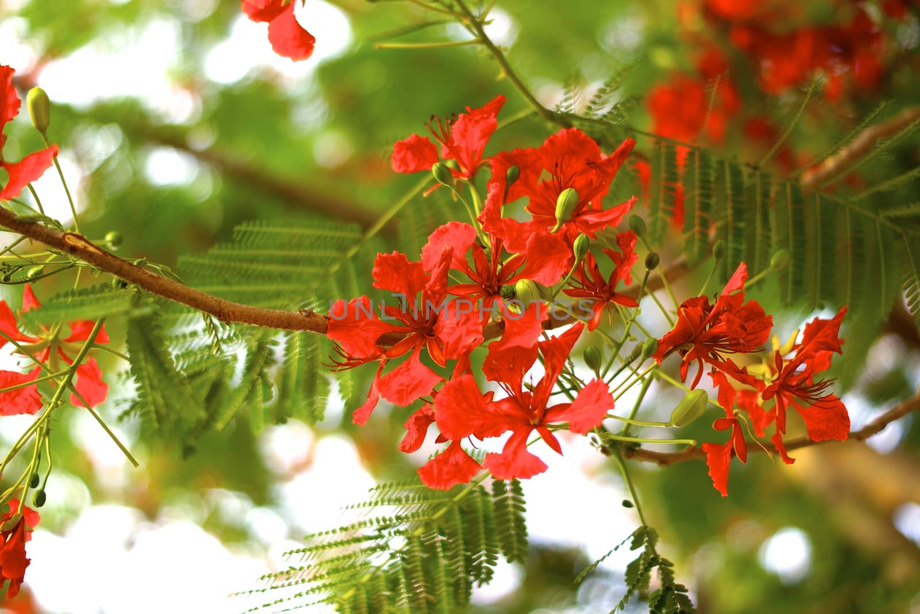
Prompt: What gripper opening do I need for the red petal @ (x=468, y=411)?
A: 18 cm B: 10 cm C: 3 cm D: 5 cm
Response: C

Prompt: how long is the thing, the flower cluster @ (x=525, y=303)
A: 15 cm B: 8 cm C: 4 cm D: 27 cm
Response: D

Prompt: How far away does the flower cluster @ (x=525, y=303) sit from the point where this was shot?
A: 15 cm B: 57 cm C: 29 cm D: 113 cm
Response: B

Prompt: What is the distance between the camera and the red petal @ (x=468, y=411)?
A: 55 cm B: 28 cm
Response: A

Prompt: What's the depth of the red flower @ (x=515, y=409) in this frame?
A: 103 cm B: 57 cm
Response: B

